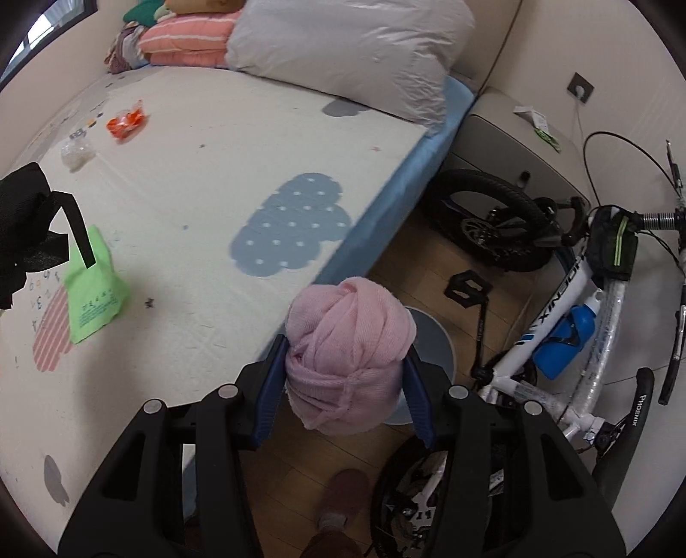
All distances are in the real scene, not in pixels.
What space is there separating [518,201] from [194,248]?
0.63 m

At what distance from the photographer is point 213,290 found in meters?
0.24

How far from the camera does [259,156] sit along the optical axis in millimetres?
330

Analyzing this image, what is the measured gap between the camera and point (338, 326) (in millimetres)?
94

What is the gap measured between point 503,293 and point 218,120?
995 mm

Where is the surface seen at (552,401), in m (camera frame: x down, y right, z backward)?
(0.213, 0.358, -0.303)

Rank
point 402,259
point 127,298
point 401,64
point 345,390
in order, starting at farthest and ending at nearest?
point 402,259 → point 401,64 → point 127,298 → point 345,390

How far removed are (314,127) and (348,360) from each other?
38.7 centimetres

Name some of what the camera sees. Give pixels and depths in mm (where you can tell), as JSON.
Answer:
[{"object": "green packet", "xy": [94, 292]}, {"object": "white bicycle", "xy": [570, 309]}, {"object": "round grey bin", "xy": [432, 339], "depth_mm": 513}, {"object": "pink knitted cloth ball", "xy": [347, 352], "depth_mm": 90}, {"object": "grey nightstand", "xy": [505, 142], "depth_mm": 518}]

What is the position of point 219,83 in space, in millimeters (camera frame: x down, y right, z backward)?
(-449, -286, -441)

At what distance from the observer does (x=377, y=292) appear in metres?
0.11

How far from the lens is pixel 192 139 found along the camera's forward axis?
0.34 metres

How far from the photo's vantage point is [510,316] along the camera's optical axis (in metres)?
0.80

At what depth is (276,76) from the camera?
42.1 centimetres

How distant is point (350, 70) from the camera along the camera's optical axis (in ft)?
1.14

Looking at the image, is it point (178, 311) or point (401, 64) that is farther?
point (401, 64)

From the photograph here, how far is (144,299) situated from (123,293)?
31 mm
